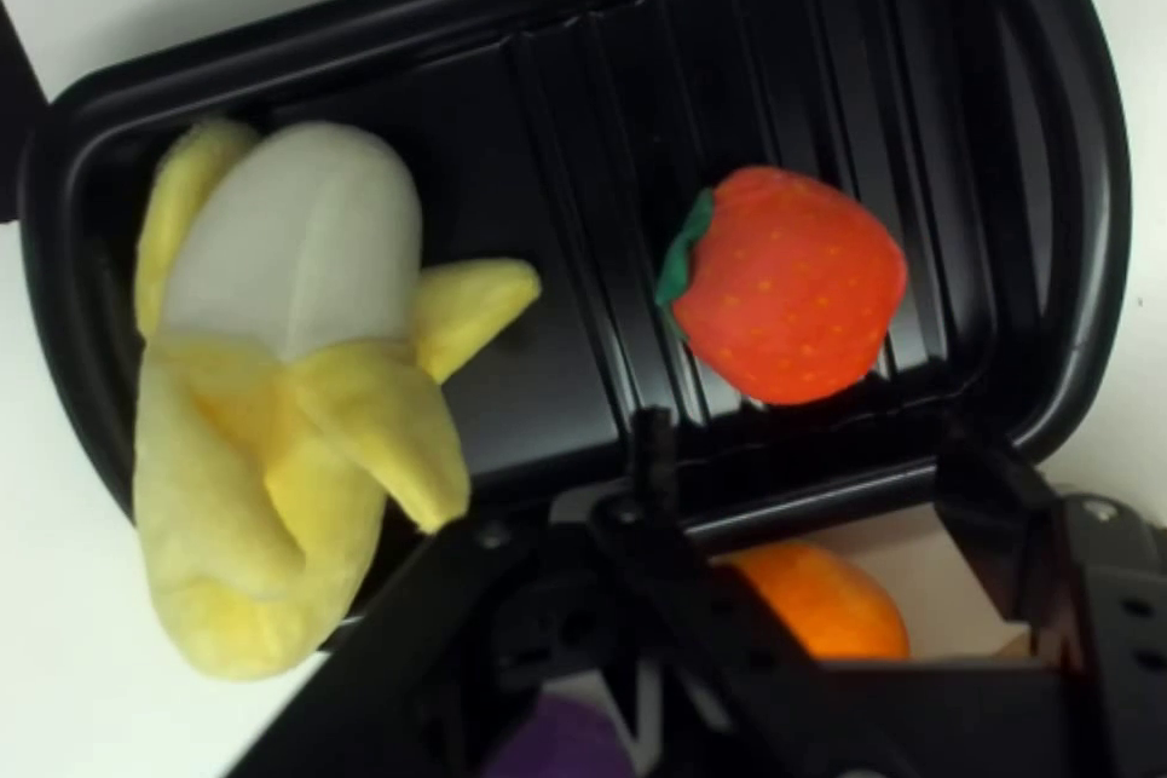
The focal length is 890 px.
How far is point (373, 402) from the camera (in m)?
0.189
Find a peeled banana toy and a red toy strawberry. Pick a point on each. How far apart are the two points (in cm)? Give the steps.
Peeled banana toy: at (310, 335), depth ~ 19.2 cm
Red toy strawberry: at (783, 271), depth ~ 18.7 cm
Offset across the image ~ 10.2 cm
Depth offset = 19.2 - 18.7 = 0.5 cm
Straight-line distance = sqrt(offset across the image**2 + depth offset**2) = sqrt(10.2**2 + 0.5**2) = 10.2 cm
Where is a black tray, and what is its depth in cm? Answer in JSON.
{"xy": [648, 51], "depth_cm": 21.7}
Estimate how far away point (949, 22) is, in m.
0.214
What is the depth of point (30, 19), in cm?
22.1
